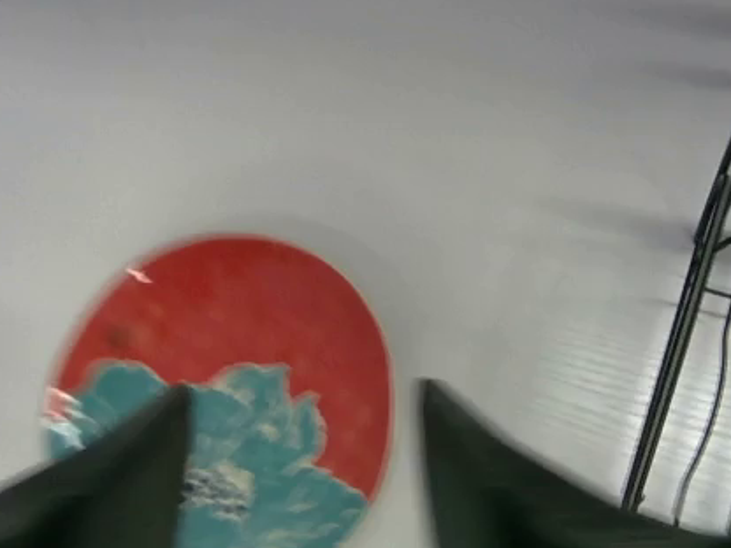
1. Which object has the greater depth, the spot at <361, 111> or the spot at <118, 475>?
The spot at <361, 111>
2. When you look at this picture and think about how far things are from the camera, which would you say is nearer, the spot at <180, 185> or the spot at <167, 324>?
The spot at <167, 324>
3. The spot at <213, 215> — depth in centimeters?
Around 47.9 cm
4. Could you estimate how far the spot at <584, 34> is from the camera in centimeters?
Around 47.4 cm
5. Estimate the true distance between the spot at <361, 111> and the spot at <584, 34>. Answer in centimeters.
Around 15.6 cm
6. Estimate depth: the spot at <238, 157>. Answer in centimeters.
Around 49.2 cm
